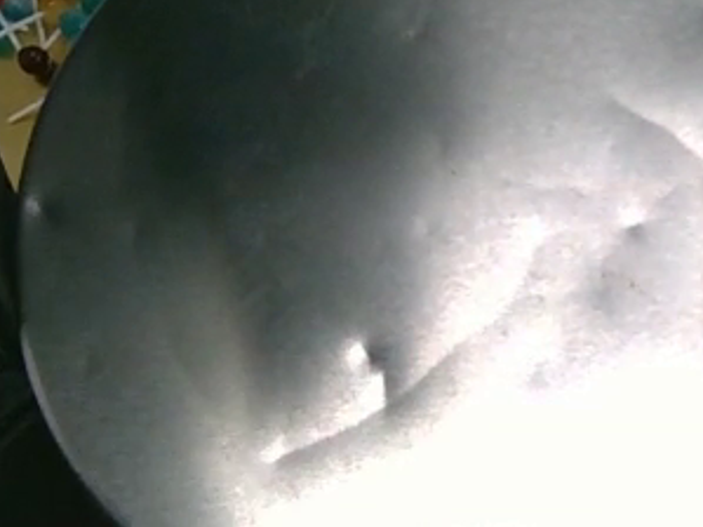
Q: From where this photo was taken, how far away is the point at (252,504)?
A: 84 mm
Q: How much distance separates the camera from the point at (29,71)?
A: 490 mm
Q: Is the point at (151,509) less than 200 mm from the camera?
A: Yep
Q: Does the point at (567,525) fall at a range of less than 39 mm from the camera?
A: Nope
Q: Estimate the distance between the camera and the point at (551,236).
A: 89 mm
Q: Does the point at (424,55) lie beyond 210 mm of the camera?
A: Nope
